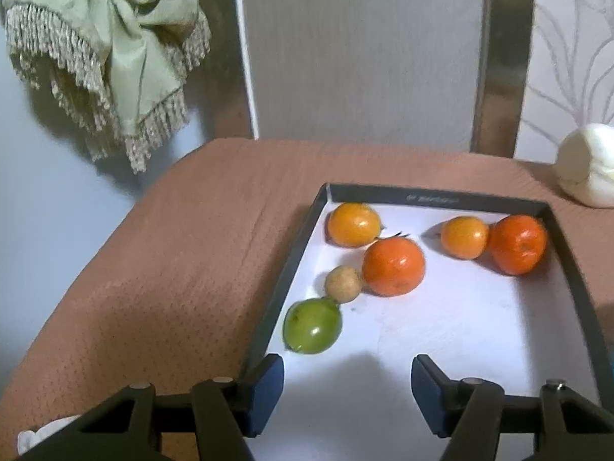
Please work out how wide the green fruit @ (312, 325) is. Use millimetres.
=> 32 mm
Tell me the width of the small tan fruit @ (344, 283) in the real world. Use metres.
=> 0.024 m
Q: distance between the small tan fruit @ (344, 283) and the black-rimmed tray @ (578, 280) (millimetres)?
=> 144 mm
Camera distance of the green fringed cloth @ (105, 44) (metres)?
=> 0.246 m
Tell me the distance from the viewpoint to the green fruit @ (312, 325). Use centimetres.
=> 19.7 cm
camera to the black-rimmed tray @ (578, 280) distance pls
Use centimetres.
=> 19.7 cm
